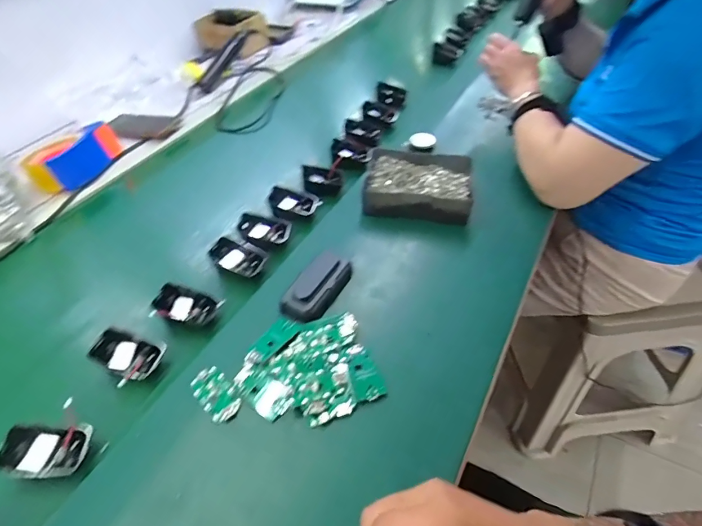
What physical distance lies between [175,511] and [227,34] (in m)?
1.125

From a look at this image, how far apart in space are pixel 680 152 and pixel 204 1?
4.723ft

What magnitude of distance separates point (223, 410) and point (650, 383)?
4.060 ft

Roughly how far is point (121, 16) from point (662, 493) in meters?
2.036

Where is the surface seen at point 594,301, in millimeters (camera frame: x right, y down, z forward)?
(436, 69, 760)

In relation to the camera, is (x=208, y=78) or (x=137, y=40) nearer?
(x=208, y=78)

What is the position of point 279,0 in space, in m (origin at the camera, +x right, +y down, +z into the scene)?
(-0.237, -0.873, 1.411)

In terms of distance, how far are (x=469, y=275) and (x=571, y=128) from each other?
254mm

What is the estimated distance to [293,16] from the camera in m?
1.452

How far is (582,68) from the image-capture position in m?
0.878

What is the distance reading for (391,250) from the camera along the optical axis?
590 mm

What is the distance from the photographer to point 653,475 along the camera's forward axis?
1.049 meters

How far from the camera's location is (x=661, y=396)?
3.877 feet

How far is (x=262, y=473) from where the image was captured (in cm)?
39.2

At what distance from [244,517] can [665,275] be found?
28.77 inches

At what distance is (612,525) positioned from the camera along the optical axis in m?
0.306

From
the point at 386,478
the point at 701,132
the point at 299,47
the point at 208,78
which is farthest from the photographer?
the point at 299,47

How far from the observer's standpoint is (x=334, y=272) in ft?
1.742

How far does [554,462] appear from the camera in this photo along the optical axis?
3.519ft

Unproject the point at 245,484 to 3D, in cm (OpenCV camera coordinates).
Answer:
(-9.5, 20.1, 38.5)

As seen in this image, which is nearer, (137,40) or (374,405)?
(374,405)

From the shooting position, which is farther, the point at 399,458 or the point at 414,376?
the point at 414,376

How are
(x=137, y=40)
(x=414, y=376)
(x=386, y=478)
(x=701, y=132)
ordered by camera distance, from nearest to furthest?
1. (x=386, y=478)
2. (x=414, y=376)
3. (x=701, y=132)
4. (x=137, y=40)
